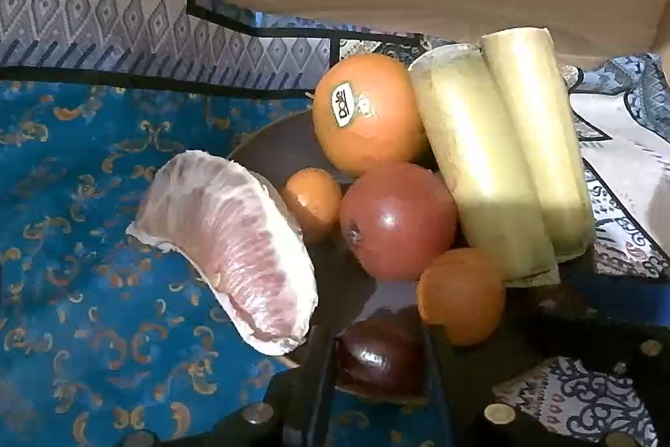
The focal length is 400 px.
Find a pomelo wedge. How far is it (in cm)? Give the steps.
Position in the image: (238, 246)
Edges: (205, 283), (282, 199)
Span in the image = sqrt((282 - 205)**2 + (283 - 199)**2) = 114 px
Actual span ~ 4.2 cm
Depth = focal length * actual span / span in the image = 400 * 4.2 / 114 = 14.7 cm
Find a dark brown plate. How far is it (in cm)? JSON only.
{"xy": [277, 148], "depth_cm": 21.4}
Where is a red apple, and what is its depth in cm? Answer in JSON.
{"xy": [399, 220], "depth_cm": 15.2}
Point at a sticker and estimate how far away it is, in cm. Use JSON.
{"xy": [343, 105], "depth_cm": 17.9}
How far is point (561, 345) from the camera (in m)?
0.130
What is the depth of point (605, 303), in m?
0.141
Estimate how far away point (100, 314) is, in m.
0.145
